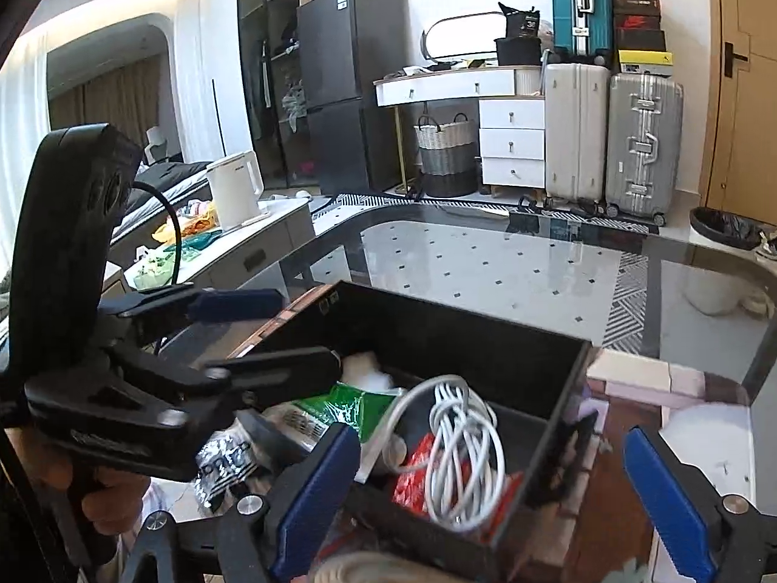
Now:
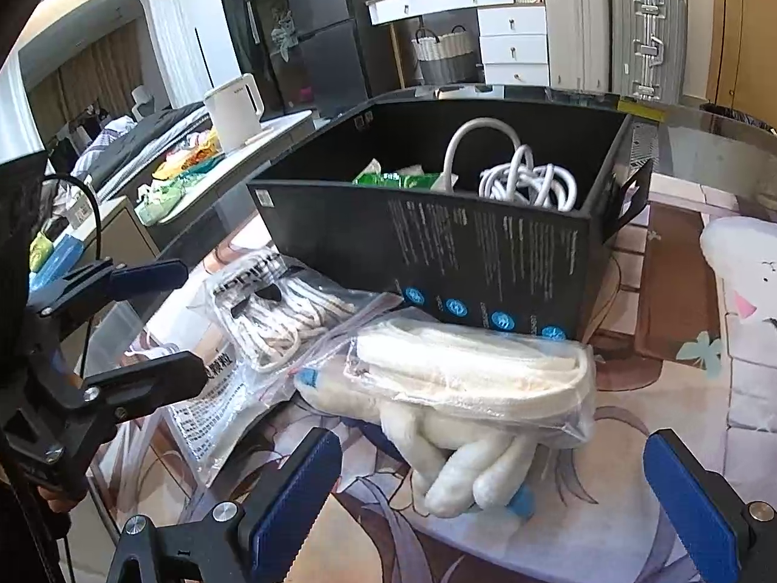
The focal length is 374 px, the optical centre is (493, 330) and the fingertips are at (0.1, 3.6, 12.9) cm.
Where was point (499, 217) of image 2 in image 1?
[425, 524]
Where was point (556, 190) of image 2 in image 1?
[486, 480]
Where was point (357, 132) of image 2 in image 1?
[321, 315]
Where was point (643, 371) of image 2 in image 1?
out of view
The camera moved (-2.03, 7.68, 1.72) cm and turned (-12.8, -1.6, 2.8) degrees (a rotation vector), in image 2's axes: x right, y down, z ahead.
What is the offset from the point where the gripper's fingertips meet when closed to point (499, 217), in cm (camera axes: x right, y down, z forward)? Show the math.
Same point in image 1: (425, 524)
Lens distortion: too large to triangulate
Estimated depth ≈ 11.2 cm
Right of the camera = (x - centre x) * depth / focal length = (499 - 493) * 11.2 / 374 = 0.2 cm
Down from the camera = (y - centre y) * depth / focal length = (217 - 330) * 11.2 / 374 = -3.4 cm
Offset = (right, down, depth) - fingertips = (0.2, -3.4, 11.2) - (0.1, 3.6, 12.9) = (0.1, -7.0, -1.7) cm
If I closed now, would that point be between the fingertips? no
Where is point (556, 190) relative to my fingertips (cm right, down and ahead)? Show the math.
Same point in image 1: (486, 480)
Lens distortion: too large to triangulate
Estimated depth ≈ 12.8 cm
Right of the camera ≈ 2.3 cm
Down from the camera ≈ -5.1 cm
Offset = (right, down, depth) - fingertips = (2.3, -5.1, 12.8) - (0.1, 3.6, 12.9) = (2.2, -8.7, -0.1) cm
If I closed now, would that point be between the fingertips? no
